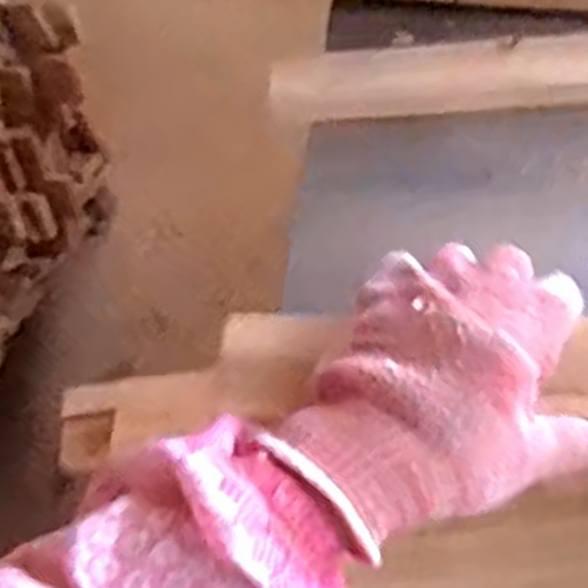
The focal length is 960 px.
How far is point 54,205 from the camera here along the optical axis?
166.6 cm

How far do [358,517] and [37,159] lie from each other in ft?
4.562

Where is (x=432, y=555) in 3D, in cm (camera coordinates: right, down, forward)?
(7.2, 13.8, 49.2)

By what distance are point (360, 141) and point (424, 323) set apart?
348mm

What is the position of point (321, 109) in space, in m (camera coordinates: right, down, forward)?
(0.022, -0.130, 0.729)

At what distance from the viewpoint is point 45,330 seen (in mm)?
1726

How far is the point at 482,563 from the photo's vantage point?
49.2cm

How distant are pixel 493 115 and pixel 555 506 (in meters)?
0.322

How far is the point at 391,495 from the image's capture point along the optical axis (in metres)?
0.353

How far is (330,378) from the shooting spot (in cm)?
38.8

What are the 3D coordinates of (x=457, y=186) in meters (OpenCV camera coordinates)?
(0.112, -0.073, 0.667)

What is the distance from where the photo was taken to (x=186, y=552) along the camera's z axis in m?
0.347

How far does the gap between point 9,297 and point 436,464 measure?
1400 mm

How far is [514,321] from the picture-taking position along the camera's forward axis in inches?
14.58

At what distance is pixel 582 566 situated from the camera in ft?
1.590

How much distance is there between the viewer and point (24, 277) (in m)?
1.664
